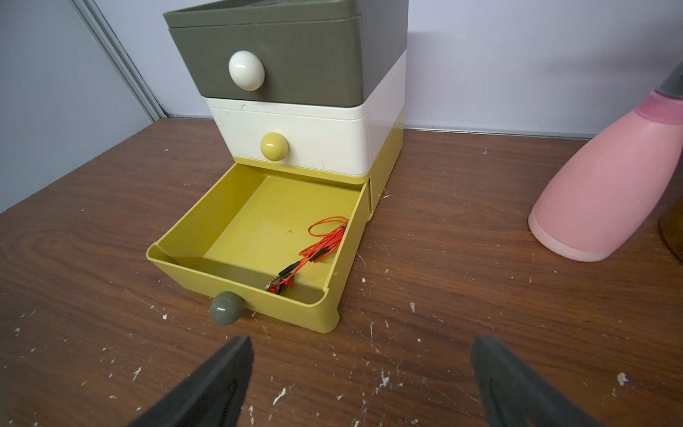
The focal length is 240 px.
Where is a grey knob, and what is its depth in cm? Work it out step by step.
Position in the image: (226, 307)
Edge pixels: (212, 301), (239, 315)
Span in pixels = sqrt((239 - 212)^2 + (315 - 301)^2) = 30 px
Real span ≈ 2.8 cm
Distance from the camera = focal length * real span / span in pixels = 240 * 2.8 / 30 = 22.4 cm
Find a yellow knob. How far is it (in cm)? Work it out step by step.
Position in the image: (274, 143)
Edge pixels: (260, 146), (287, 146)
Span in pixels = 287 - 260 = 27 px
Real span ≈ 2.9 cm
Distance from the camera = focal length * real span / span in pixels = 240 * 2.9 / 27 = 25.8 cm
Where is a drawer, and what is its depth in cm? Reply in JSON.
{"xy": [240, 235], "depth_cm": 32.8}
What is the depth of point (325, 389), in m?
0.20
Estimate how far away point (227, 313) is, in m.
0.22
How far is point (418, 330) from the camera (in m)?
0.23
